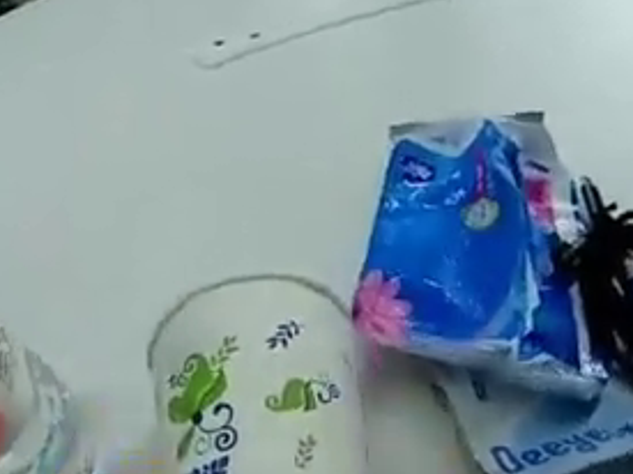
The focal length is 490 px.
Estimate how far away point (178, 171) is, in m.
0.299
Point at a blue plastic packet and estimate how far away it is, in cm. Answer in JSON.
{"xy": [466, 288], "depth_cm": 18.4}
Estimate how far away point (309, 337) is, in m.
0.129
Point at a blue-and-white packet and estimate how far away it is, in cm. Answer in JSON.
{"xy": [525, 438], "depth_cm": 15.5}
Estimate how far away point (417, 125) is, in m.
0.252
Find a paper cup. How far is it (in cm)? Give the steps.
Position in the image: (254, 367)
Edge pixels: (161, 442), (360, 416)
Size in the image = √((360 − 161)² + (442 − 416)²) = 201 px
Physical size ≈ 5.2 cm
Distance from the camera = focal length × physical size / size in the image = 490 × 5.2 / 201 = 12.7 cm
